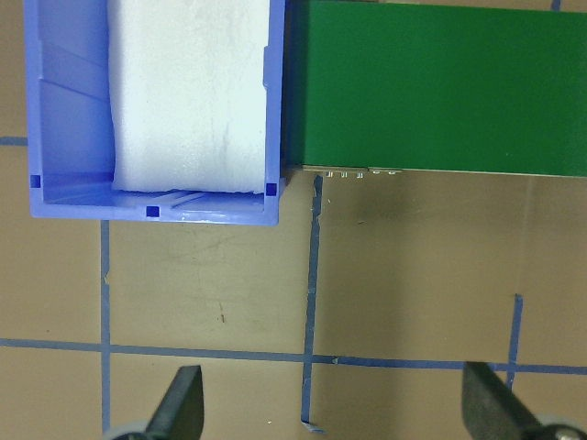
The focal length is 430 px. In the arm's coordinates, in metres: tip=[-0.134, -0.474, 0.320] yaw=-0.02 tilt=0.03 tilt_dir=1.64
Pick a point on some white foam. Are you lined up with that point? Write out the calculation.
White foam: pixel (188, 96)
Spot straight below the gripper: (310, 247)
Error right in the image ≈ -0.121 m
Error up in the image ≈ 0.164 m
Image right, in the arm's axes = (cos(yaw), sin(yaw)) = (cos(-0.02), sin(-0.02)) = (1.000, -0.020)
Image up, in the arm's axes = (-sin(yaw), cos(yaw)) = (0.020, 1.000)
Move = error right × image right + error up × image up = -0.121 × (1.000, -0.020) + 0.164 × (0.020, 1.000) = (-0.118, 0.166) m
Goal = tip + move = (-0.134, -0.474) + (-0.118, 0.166) = (-0.252, -0.308) m
Length of the move = √((-0.118)² + 0.166²) = 0.204 m
Lined up (within 0.02 m)? 0.204 ≥ 0.02, so no
